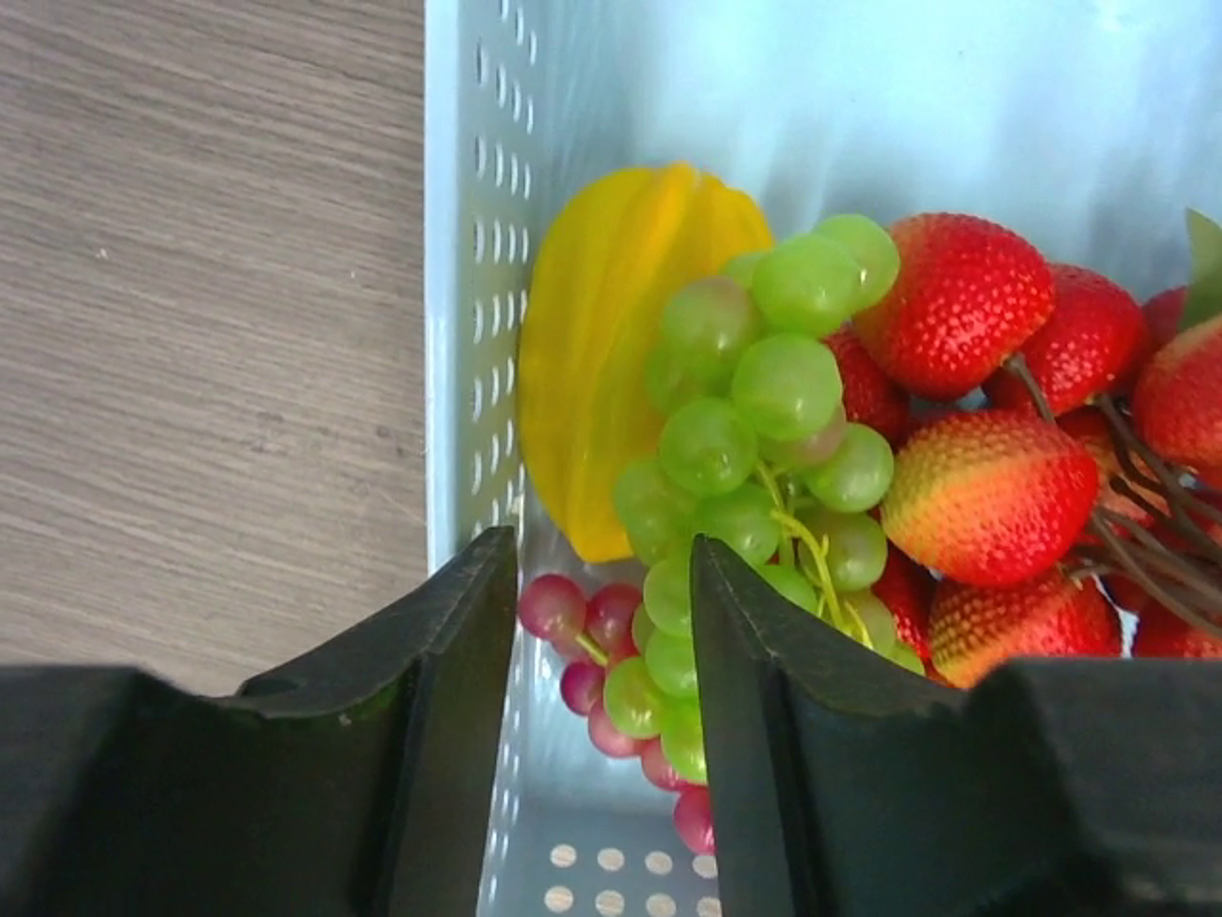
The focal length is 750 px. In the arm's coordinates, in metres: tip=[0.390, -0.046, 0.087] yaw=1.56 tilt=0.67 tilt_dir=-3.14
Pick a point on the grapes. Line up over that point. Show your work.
Grapes: at (755, 411)
Where the gripper would land: (602, 515)
Gap right in the image ≈ 0.026 m
Gap up in the image ≈ 0.029 m
Image right, in the arm's axes = (cos(yaw), sin(yaw)) = (cos(1.56), sin(1.56)) = (0.011, 1.000)
Image up, in the arm's axes = (-sin(yaw), cos(yaw)) = (-1.000, 0.011)
Move = gap right * image right + gap up * image up = 0.026 * (0.011, 1.000) + 0.029 * (-1.000, 0.011) = (-0.029, 0.026) m
New position = tip + move = (0.390, -0.046) + (-0.029, 0.026) = (0.361, -0.020) m
Distance to move = sqrt((-0.029)^2 + 0.026^2) = 0.039 m
Lined up before the move (within 0.02 m)? 0.039 >= 0.02, so no
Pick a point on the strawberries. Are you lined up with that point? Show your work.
Strawberries: at (965, 306)
Where the gripper would land: (602, 515)
Gap right in the image ≈ 0.071 m
Gap up in the image ≈ 0.048 m
Image right, in the arm's axes = (cos(yaw), sin(yaw)) = (cos(1.56), sin(1.56)) = (0.011, 1.000)
Image up, in the arm's axes = (-sin(yaw), cos(yaw)) = (-1.000, 0.011)
Move = gap right * image right + gap up * image up = 0.071 * (0.011, 1.000) + 0.048 * (-1.000, 0.011) = (-0.047, 0.072) m
New position = tip + move = (0.390, -0.046) + (-0.047, 0.072) = (0.343, 0.026) m
Distance to move = sqrt((-0.047)^2 + 0.072^2) = 0.086 m
Lined up (within 0.02 m)? 0.086 >= 0.02, so no
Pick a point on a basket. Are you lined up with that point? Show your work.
Basket: at (468, 230)
Where the gripper would land: (602, 515)
Gap right in the image ≈ -0.024 m
Gap up in the image ≈ 0.059 m
Image right, in the arm's axes = (cos(yaw), sin(yaw)) = (cos(1.56), sin(1.56)) = (0.011, 1.000)
Image up, in the arm's axes = (-sin(yaw), cos(yaw)) = (-1.000, 0.011)
Move = gap right * image right + gap up * image up = -0.024 * (0.011, 1.000) + 0.059 * (-1.000, 0.011) = (-0.059, -0.023) m
New position = tip + move = (0.390, -0.046) + (-0.059, -0.023) = (0.331, -0.069) m
Distance to move = sqrt((-0.059)^2 + (-0.023)^2) = 0.063 m
Lined up (within 0.02 m)? 0.063 >= 0.02, so no
